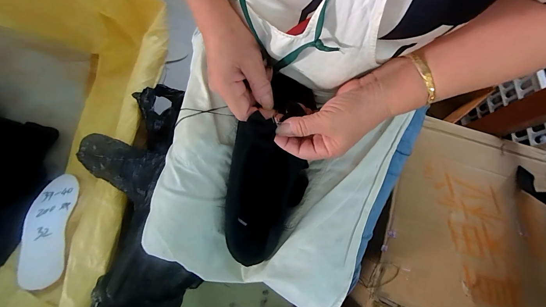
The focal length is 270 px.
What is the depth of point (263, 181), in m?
0.315
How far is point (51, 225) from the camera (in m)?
0.628
